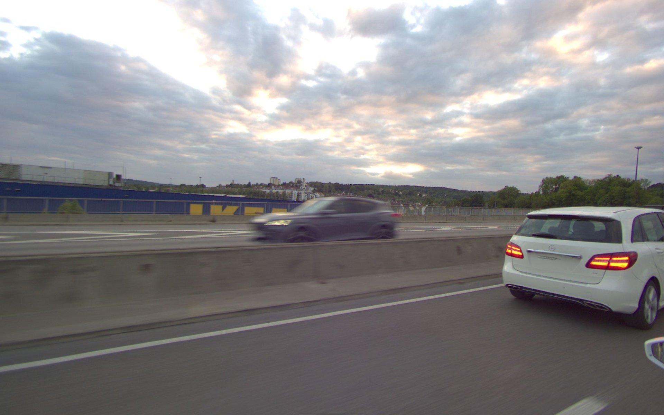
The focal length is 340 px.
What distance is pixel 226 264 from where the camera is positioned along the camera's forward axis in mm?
5264

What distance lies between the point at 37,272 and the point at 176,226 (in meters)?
17.4

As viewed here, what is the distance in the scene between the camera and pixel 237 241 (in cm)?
1210

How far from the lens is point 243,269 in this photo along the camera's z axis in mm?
5342

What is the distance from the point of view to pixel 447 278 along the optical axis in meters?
6.92

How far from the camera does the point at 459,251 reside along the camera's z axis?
26.4 ft

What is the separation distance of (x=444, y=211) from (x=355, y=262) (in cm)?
3249

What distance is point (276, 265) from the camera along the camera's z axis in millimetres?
5649

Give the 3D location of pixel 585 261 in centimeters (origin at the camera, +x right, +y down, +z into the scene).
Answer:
(283, 56, 384)

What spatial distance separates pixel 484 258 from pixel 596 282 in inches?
49.3

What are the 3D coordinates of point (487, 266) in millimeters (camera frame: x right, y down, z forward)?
(2086, 733, 4644)

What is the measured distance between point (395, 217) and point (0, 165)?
65.8m

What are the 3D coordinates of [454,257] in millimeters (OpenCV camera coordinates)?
(2795, 1052, 7920)

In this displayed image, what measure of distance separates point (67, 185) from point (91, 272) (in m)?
63.5

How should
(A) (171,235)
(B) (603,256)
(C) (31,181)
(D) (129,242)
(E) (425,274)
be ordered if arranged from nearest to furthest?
(B) (603,256), (E) (425,274), (D) (129,242), (A) (171,235), (C) (31,181)

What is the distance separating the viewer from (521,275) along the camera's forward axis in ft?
14.0

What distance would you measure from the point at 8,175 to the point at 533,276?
6993cm

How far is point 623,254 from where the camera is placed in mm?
4104

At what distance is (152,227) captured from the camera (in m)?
19.4

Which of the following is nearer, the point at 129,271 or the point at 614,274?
the point at 614,274

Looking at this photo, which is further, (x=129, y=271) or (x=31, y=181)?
(x=31, y=181)

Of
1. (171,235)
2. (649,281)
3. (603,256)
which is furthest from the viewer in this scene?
(171,235)
